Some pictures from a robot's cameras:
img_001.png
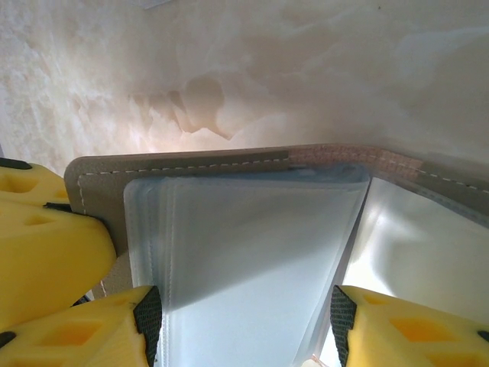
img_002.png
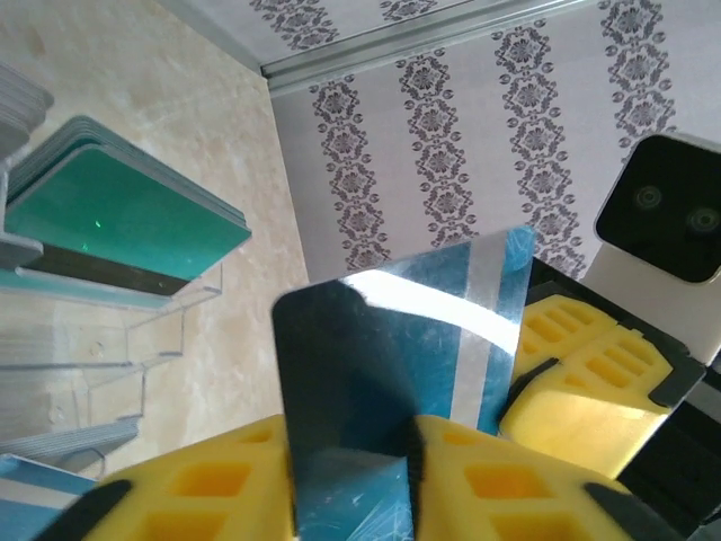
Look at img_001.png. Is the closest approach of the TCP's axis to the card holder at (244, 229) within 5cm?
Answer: yes
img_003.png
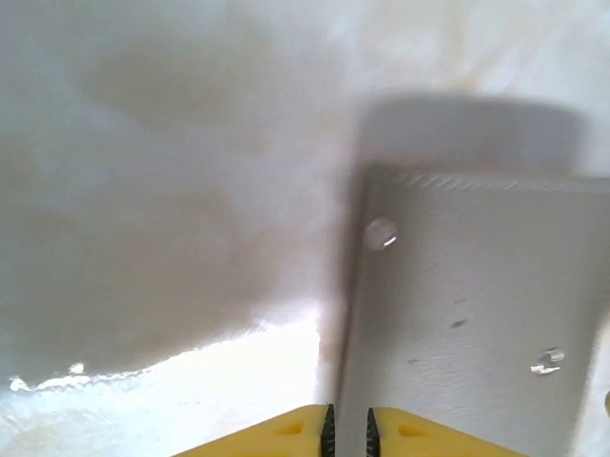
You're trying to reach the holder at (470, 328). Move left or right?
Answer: right
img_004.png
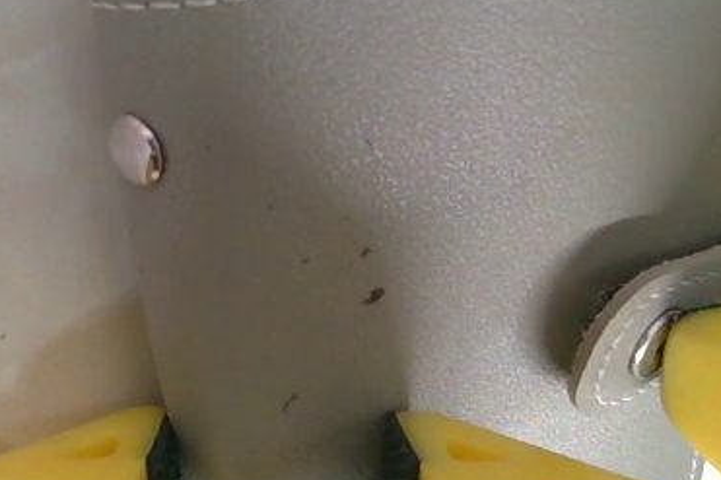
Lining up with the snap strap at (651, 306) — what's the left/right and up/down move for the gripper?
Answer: right by 4.5cm; up by 1.6cm
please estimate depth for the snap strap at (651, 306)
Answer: 9.3cm
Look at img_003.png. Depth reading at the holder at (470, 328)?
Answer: 11.3cm
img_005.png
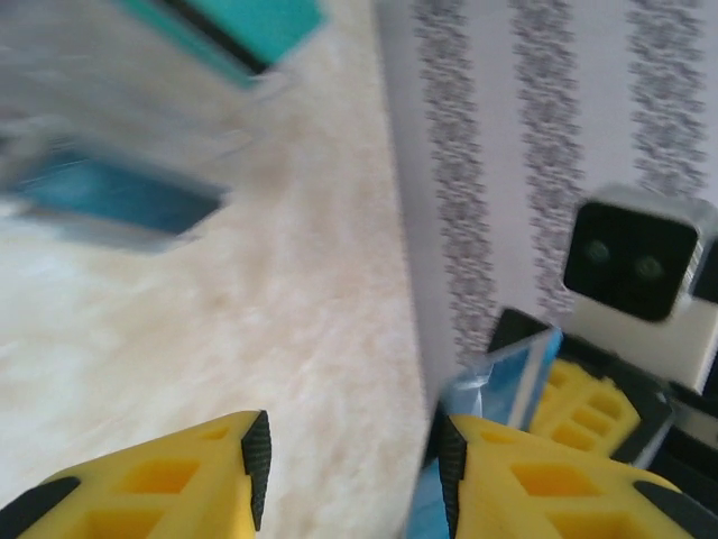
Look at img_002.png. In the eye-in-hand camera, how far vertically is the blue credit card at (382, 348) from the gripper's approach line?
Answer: up by 2.8cm
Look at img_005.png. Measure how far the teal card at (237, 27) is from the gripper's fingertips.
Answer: 16.7cm
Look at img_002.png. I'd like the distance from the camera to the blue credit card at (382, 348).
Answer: 7.5cm
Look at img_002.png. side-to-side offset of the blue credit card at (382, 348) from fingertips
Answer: right by 0.4cm
